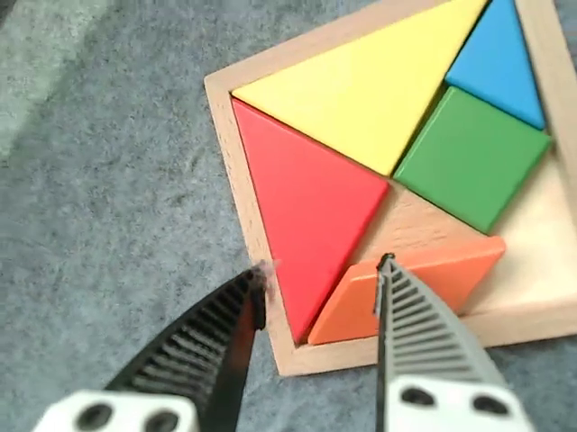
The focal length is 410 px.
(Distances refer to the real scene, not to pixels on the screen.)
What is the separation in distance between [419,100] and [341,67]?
30mm

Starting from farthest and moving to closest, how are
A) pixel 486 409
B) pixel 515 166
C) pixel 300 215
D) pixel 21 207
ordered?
pixel 21 207 → pixel 300 215 → pixel 515 166 → pixel 486 409

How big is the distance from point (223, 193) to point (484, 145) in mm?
101

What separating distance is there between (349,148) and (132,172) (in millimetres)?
101

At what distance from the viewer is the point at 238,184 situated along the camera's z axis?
6.29 inches

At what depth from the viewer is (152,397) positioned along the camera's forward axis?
76mm

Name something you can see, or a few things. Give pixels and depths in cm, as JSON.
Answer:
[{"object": "red triangle", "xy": [311, 207], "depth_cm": 15.1}]

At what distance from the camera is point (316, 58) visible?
148 millimetres

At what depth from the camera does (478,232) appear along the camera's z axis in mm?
135

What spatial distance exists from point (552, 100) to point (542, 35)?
21 millimetres

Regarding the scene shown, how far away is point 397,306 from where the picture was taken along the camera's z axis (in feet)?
0.338

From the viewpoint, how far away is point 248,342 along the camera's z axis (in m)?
0.113

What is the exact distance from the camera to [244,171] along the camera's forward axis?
0.159 meters

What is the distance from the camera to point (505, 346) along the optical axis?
0.140 meters

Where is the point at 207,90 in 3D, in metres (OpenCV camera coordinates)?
(-0.032, -0.050, 0.163)

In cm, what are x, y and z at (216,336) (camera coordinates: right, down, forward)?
(-1.7, 2.9, 9.8)

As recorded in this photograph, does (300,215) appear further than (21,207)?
No

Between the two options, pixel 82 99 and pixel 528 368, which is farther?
pixel 82 99
